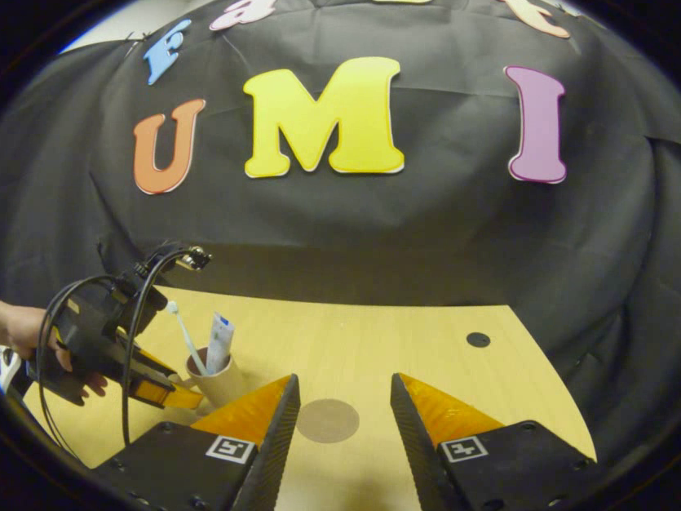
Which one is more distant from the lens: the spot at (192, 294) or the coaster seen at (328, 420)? The spot at (192, 294).
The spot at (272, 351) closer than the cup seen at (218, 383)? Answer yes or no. No.
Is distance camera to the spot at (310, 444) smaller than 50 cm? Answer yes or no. Yes.
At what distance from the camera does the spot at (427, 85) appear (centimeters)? 40 cm.
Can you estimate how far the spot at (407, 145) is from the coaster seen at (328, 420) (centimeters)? 56 cm.
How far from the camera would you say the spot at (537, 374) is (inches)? 13 in.
